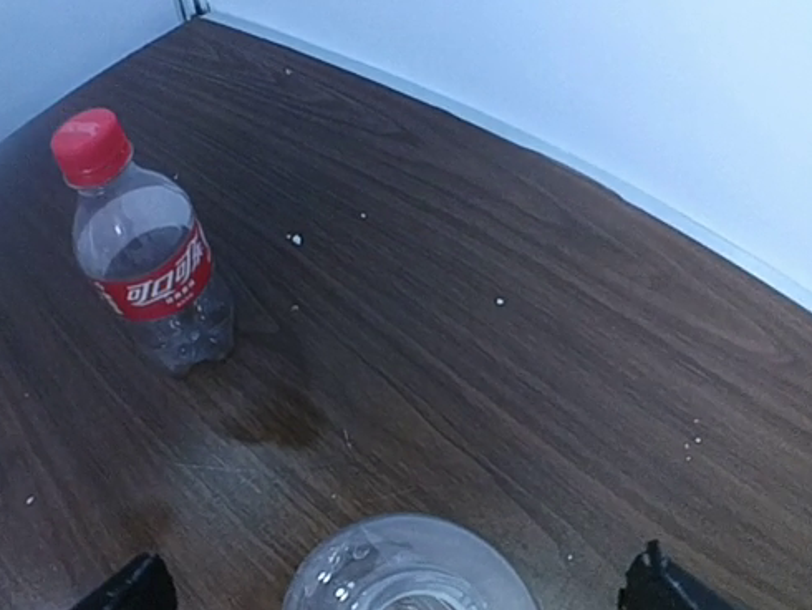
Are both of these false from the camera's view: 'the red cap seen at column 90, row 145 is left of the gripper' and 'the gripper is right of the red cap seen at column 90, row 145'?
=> no
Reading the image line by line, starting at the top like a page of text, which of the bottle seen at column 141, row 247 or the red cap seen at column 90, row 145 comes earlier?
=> the red cap
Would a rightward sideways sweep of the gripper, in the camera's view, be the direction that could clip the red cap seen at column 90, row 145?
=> no
